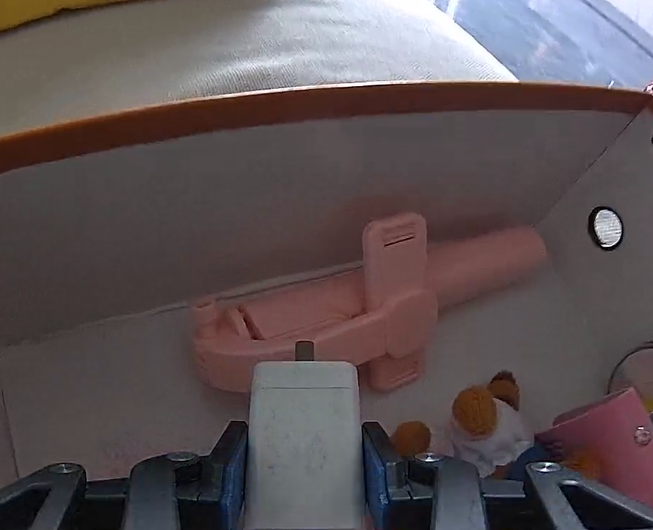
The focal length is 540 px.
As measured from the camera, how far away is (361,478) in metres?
0.121

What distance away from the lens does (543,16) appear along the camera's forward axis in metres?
1.607

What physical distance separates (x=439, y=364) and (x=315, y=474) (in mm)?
112

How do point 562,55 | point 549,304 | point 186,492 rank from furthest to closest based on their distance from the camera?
point 562,55
point 549,304
point 186,492

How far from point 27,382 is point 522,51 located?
1.525m

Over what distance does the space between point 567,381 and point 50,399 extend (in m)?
0.219

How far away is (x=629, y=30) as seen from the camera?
171.5cm

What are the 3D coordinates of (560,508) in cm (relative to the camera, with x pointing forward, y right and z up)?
(7.5, 3.8, -3.9)

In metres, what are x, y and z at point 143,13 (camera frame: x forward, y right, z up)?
(0.398, -0.151, 0.214)

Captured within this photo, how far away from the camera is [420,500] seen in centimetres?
9.5

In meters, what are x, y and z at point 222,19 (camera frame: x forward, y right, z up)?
(0.404, -0.084, 0.204)

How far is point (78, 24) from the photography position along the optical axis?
381 mm

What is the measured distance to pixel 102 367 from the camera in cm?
19.3

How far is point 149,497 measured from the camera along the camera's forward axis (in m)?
0.082

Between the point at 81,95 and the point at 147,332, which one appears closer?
the point at 147,332

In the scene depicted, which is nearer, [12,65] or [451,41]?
[12,65]

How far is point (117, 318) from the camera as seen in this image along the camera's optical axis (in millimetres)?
206

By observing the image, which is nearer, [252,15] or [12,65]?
[12,65]

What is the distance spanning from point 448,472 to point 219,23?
39.8 centimetres

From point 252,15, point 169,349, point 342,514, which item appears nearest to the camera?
point 342,514

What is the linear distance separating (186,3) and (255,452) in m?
0.414

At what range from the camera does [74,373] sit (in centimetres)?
18.9

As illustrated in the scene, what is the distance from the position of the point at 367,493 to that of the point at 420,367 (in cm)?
9.8
